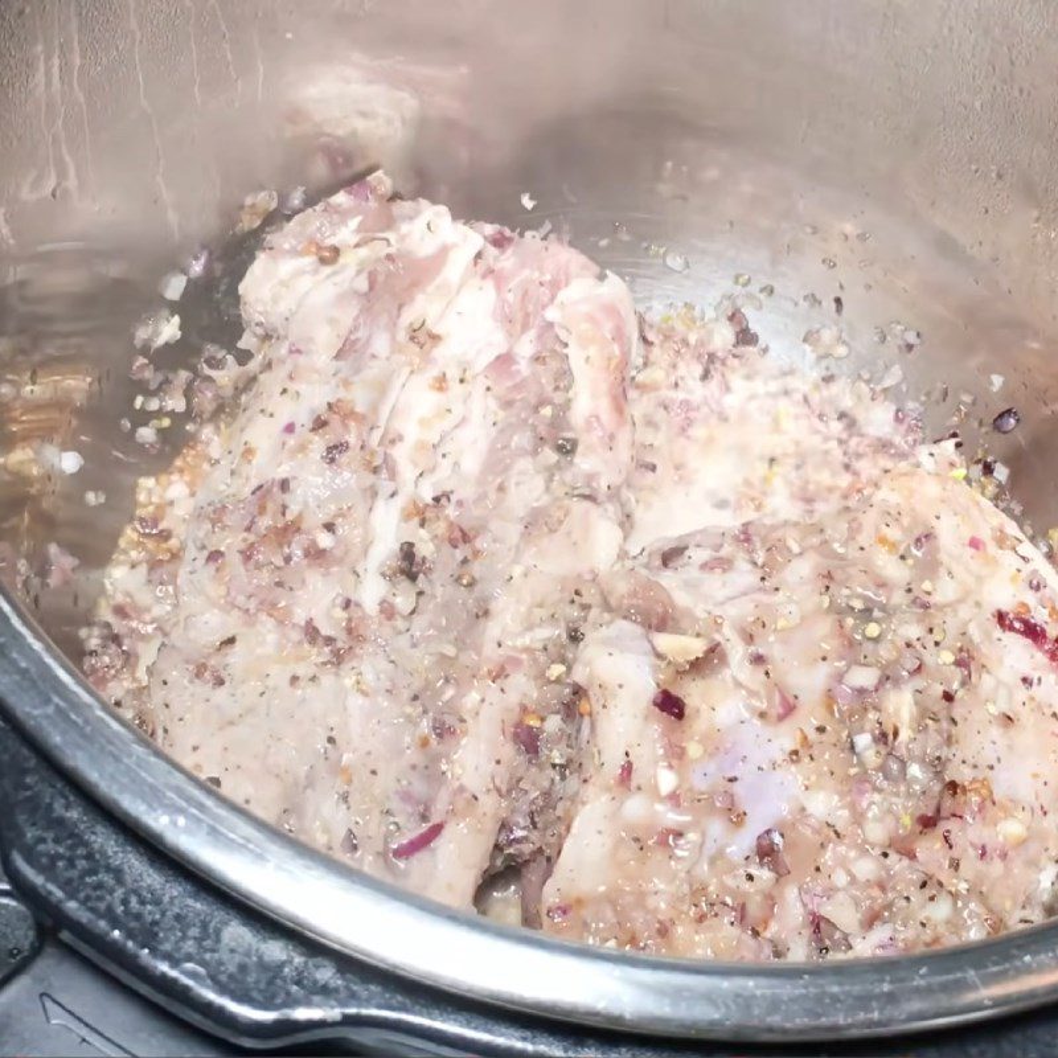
Q: Find the depth of the raw chicken piece at (385, 537).
A: 323mm.
Q: The raw chicken piece at (385, 537) width?
A: 81mm.
